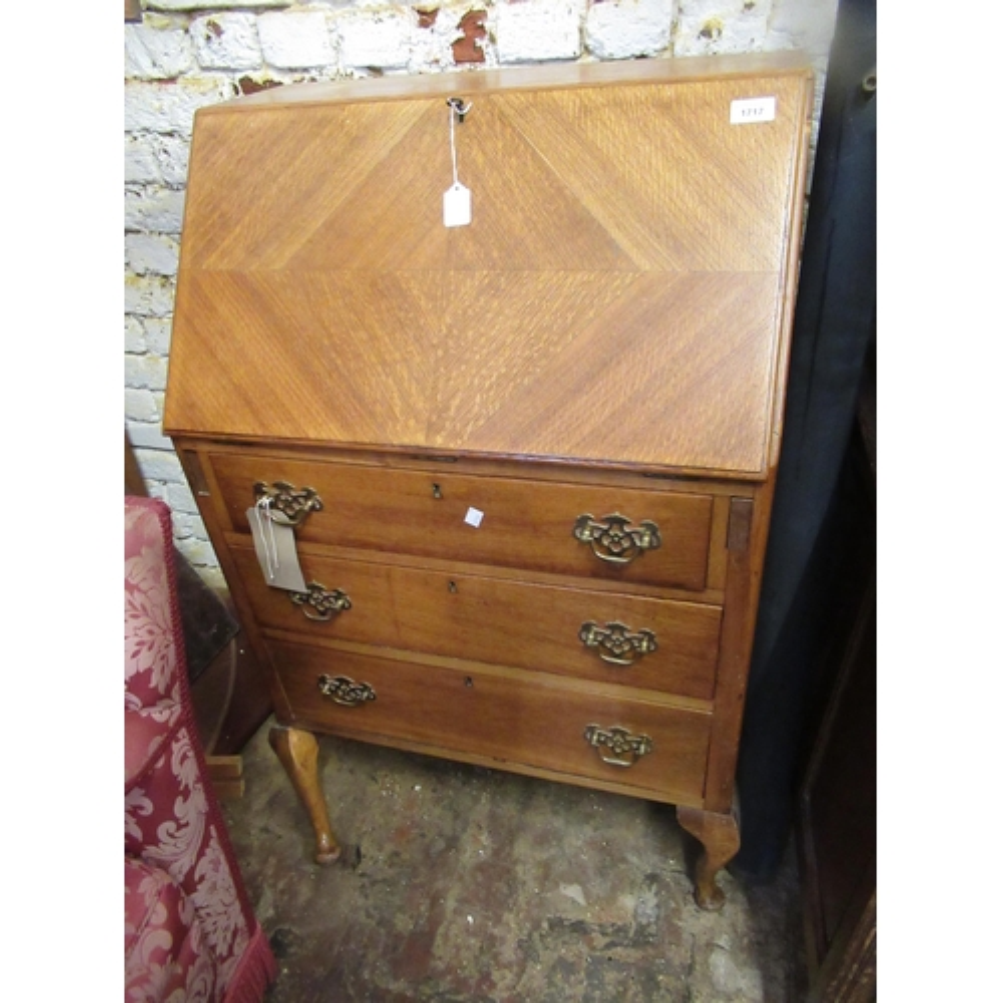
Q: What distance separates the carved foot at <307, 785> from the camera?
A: ~1495 millimetres
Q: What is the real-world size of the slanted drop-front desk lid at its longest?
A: ~711 millimetres
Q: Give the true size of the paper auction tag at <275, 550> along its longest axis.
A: ~121 millimetres
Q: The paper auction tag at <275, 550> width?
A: ~55 millimetres
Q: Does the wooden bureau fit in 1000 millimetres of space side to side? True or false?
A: true
